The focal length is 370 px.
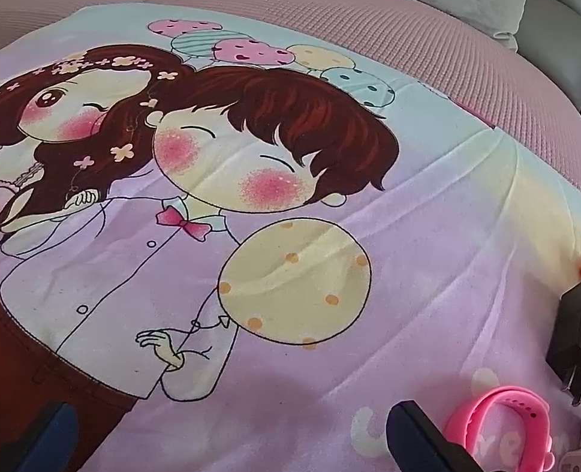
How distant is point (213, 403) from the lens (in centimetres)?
11.4

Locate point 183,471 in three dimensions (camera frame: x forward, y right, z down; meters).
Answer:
(0.097, -0.033, 0.075)

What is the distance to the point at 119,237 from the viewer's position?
0.150m

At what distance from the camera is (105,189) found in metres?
0.165

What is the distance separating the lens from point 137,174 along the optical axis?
0.174 metres

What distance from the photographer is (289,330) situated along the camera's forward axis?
13.9 cm

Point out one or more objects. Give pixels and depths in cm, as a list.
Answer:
- pink wristband (500,437): 12.6 cm
- cloth (171,245): 15.3 cm

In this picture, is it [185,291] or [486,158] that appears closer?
[185,291]

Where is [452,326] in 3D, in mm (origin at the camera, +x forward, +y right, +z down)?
(153, 75, 38)

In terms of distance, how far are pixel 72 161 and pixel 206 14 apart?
10.28 inches

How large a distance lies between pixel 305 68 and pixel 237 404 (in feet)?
0.798

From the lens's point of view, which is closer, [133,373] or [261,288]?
[133,373]

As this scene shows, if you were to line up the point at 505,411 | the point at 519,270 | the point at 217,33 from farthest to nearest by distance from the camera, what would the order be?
the point at 217,33 > the point at 519,270 > the point at 505,411

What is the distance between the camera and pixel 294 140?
0.203 m

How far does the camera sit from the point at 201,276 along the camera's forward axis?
0.479ft

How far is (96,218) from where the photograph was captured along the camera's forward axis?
0.154 meters

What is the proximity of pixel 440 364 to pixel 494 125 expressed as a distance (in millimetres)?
264

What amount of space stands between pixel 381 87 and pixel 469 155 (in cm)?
8.6
